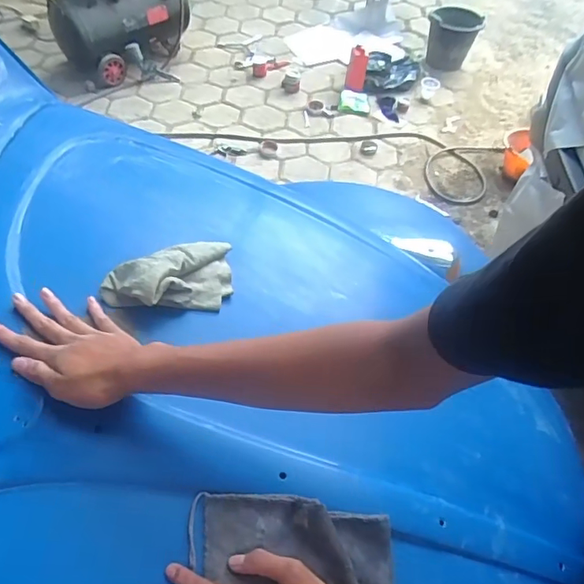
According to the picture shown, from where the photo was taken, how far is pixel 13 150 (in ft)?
2.303

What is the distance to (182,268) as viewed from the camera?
0.594 meters

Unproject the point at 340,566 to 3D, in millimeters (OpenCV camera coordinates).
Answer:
(46, 256, 464)

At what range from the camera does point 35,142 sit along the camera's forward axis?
72.9 centimetres

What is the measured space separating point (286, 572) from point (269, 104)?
2220mm

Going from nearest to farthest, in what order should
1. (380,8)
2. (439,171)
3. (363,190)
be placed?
(363,190) < (439,171) < (380,8)

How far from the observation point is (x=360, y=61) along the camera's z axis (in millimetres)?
2265

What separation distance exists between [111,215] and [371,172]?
158.7 centimetres

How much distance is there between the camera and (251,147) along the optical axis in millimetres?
2156

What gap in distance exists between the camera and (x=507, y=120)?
2.319 metres

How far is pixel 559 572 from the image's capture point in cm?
57.6

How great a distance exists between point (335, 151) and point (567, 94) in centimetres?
94.9

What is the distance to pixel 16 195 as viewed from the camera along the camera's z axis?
2.108 ft

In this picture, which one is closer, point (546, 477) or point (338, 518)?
point (338, 518)

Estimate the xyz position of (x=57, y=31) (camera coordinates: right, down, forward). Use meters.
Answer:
(-0.991, -1.100, 2.189)

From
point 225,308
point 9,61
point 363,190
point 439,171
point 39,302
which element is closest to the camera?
point 39,302

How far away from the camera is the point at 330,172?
209.4 cm

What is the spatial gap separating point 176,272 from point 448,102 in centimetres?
215.5

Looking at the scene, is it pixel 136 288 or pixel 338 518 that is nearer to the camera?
pixel 338 518

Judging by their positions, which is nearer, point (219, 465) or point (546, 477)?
point (219, 465)

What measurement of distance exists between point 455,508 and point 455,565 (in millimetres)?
57

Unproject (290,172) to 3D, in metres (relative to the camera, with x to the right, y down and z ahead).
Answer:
(-0.007, -0.486, 2.102)

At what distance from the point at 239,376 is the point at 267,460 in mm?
135
